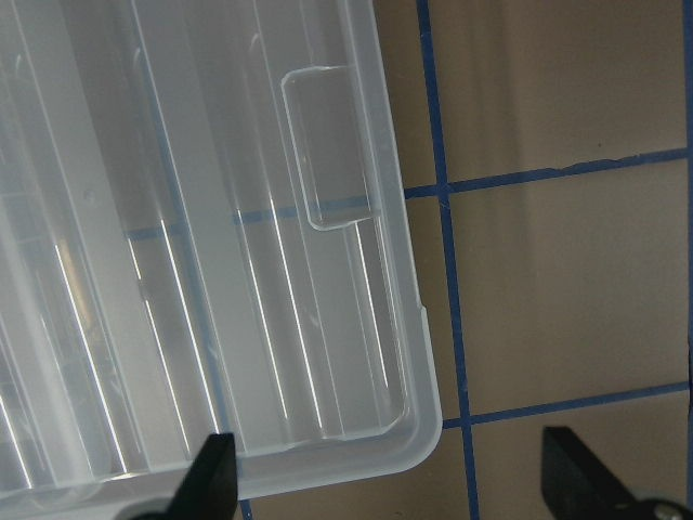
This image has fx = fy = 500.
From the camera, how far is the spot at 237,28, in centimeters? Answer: 43 cm.
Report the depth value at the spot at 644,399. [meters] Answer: 0.52 m.
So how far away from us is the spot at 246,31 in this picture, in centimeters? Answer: 43 cm.
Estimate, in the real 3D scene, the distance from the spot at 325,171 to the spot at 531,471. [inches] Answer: 15 in.
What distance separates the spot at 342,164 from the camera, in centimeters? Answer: 45 cm.
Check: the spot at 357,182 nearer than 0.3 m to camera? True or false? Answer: False.
